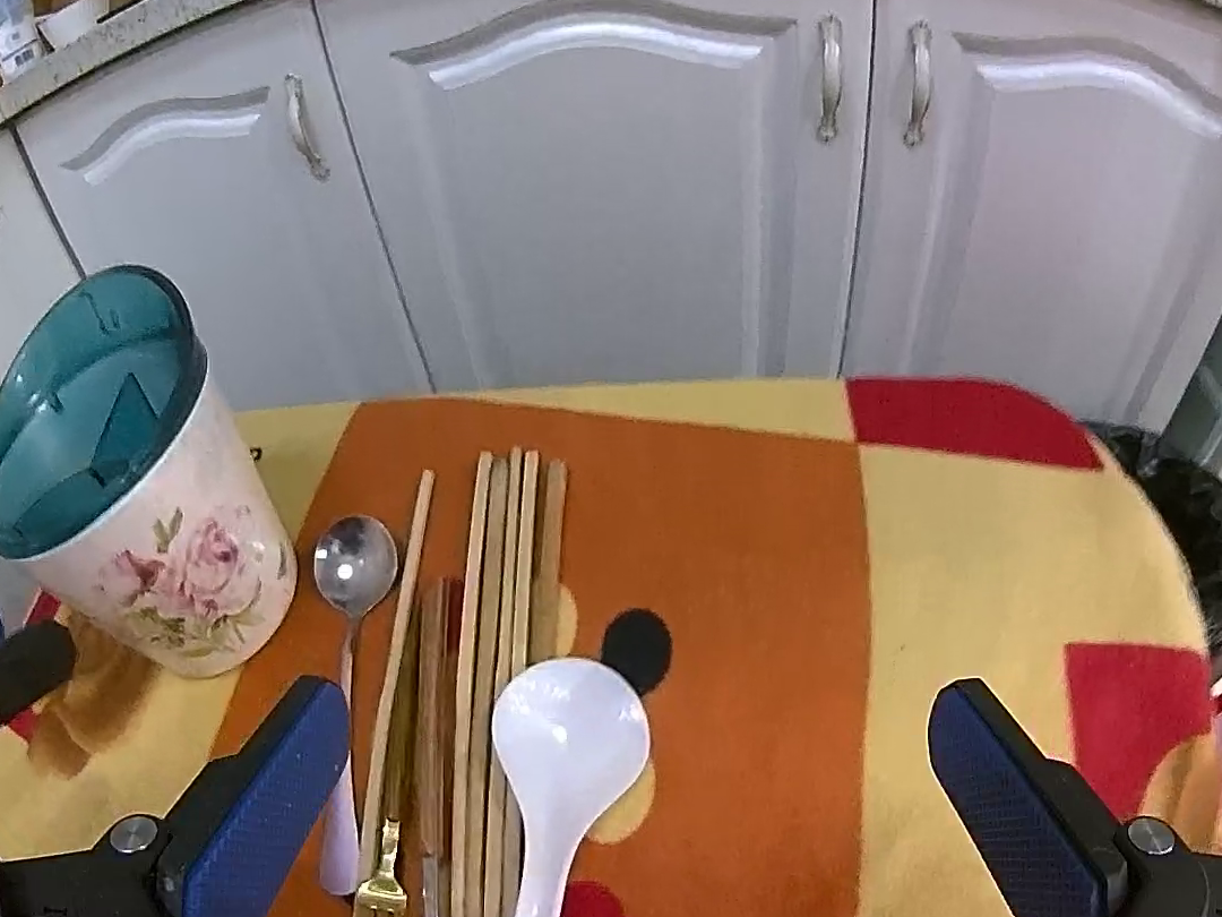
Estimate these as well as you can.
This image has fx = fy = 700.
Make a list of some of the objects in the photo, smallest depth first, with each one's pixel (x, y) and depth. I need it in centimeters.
metal spoon: [355, 560], 27.4 cm
wooden chopstick: [547, 580], 27.8 cm

